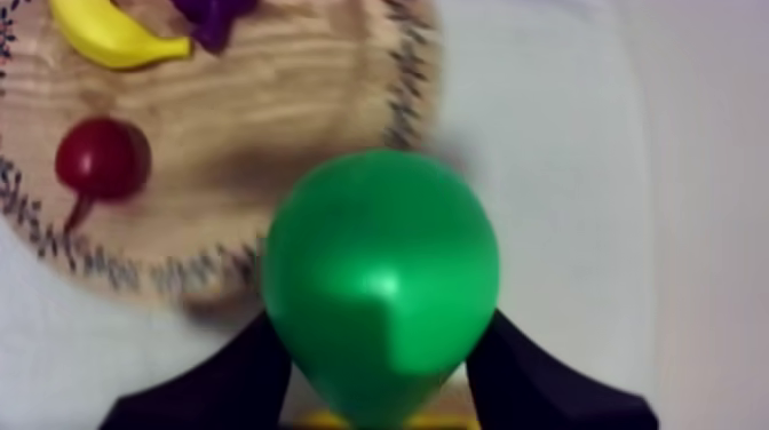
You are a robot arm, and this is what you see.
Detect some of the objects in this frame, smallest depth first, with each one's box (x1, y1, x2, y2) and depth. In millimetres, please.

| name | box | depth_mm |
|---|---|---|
| red toy cherry | [55, 118, 150, 233] | 176 |
| yellow toy banana | [50, 0, 192, 69] | 182 |
| round wooden board | [0, 0, 439, 305] | 243 |

